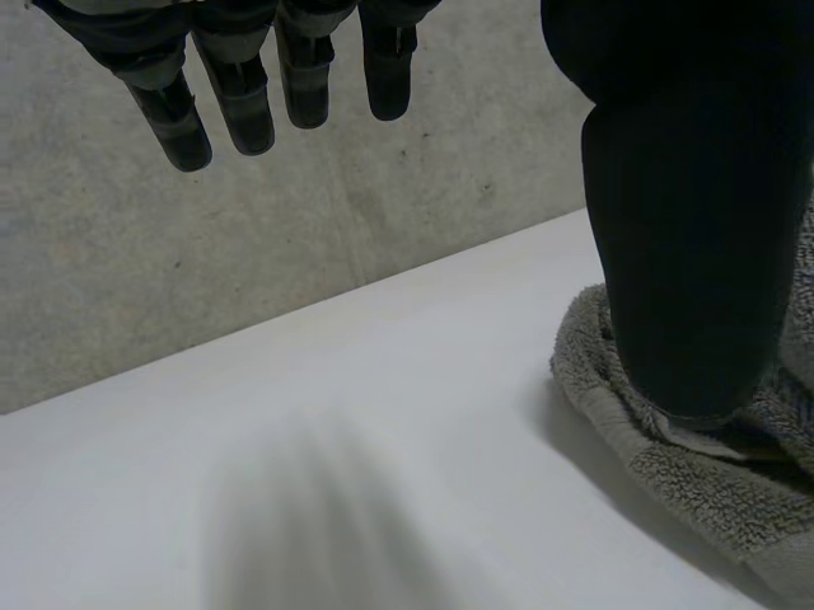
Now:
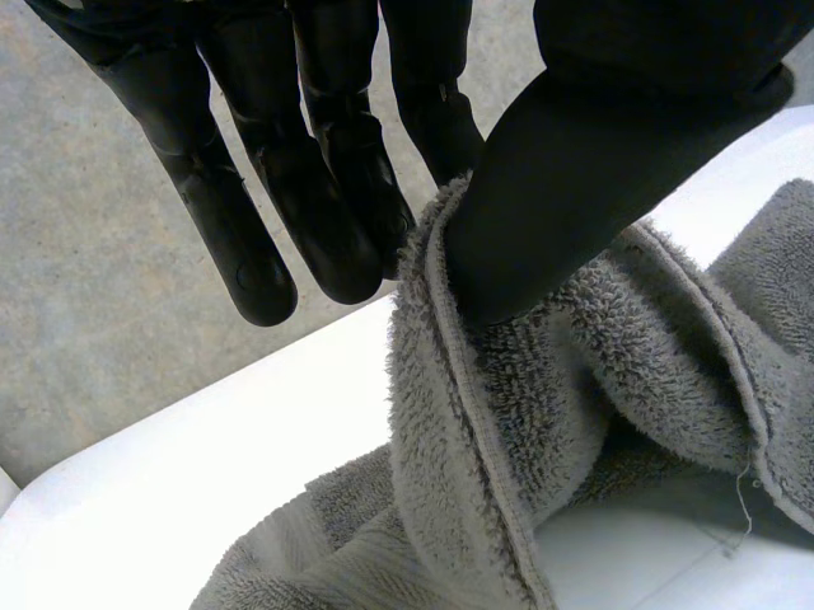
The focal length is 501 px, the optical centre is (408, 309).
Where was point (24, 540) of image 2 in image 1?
out of view
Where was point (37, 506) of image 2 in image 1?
out of view
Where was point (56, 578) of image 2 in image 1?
out of view
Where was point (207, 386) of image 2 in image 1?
[111, 377]
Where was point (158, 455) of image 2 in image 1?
[32, 452]
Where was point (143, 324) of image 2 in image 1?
[41, 297]
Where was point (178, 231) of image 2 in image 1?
[99, 197]
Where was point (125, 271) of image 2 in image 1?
[26, 232]
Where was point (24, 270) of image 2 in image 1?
out of view
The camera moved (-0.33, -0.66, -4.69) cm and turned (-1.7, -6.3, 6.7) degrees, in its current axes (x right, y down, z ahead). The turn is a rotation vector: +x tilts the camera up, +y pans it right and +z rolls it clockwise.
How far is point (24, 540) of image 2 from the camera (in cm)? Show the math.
Same point in image 1: out of view, so can't triangulate
Depth by eye ≈ 46.5 cm
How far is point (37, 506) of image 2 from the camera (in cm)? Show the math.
Same point in image 1: out of view, so can't triangulate
Depth by eye ≈ 52.6 cm
